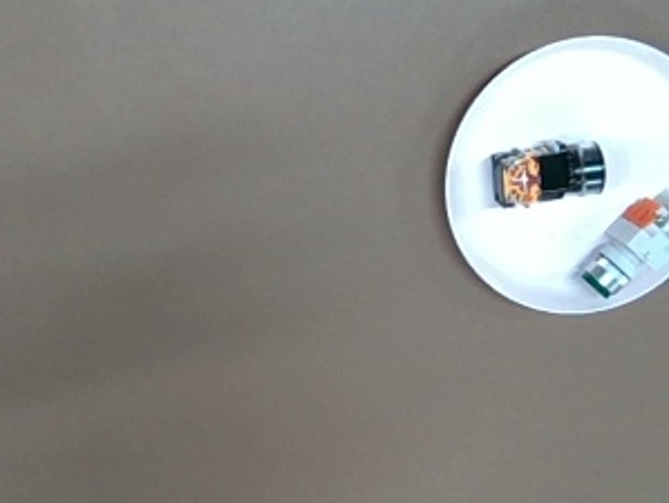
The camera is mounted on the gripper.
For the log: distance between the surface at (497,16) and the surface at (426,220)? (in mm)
Roughly 140 mm

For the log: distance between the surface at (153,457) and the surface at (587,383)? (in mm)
Roughly 321 mm

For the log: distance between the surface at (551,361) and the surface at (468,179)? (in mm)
Roughly 149 mm

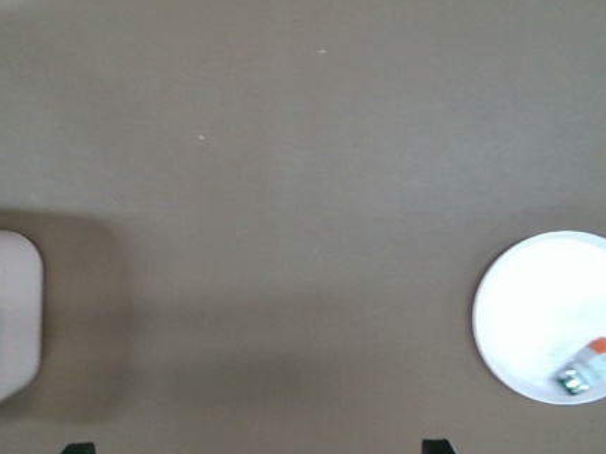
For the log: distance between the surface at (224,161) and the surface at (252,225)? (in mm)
Roughly 81 mm

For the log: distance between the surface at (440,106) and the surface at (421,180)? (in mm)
Roughly 82 mm

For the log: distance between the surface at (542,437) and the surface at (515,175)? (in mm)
Roughly 289 mm

